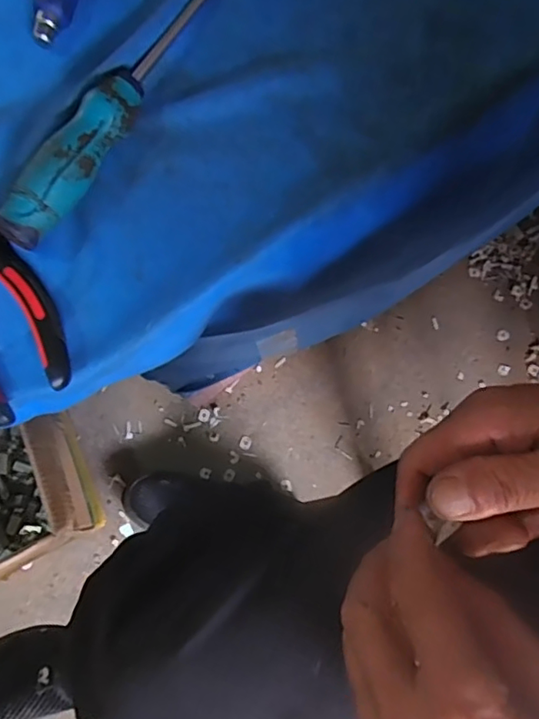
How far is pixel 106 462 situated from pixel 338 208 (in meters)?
0.71

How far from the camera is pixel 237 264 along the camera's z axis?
1.010 feet

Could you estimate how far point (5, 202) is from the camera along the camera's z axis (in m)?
0.28

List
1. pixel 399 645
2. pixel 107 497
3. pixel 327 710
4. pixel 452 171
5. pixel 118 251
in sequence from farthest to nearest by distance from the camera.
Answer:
pixel 107 497 → pixel 452 171 → pixel 118 251 → pixel 327 710 → pixel 399 645

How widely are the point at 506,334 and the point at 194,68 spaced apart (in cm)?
74.3

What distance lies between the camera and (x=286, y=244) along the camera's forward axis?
0.31m

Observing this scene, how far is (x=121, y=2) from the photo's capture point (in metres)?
0.34

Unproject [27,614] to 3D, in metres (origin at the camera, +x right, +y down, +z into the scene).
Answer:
(-0.374, 0.394, 0.874)

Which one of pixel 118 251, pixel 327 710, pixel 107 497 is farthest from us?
pixel 107 497

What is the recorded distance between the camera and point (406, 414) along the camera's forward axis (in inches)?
35.76

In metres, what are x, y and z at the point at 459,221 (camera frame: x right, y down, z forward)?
(0.149, -0.108, 0.451)

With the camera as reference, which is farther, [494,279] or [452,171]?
[494,279]

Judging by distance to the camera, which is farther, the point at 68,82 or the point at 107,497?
the point at 107,497

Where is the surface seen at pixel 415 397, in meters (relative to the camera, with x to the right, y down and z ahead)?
(0.233, 0.062, 0.913)

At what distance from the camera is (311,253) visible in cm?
33.5

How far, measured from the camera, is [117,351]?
0.30m

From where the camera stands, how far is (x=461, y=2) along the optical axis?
0.33 m

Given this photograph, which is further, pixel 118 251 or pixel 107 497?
pixel 107 497

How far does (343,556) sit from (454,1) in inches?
13.19

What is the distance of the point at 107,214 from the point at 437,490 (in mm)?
220

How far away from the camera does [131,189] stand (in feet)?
1.03

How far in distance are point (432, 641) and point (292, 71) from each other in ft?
0.96

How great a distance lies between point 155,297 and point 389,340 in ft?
2.22
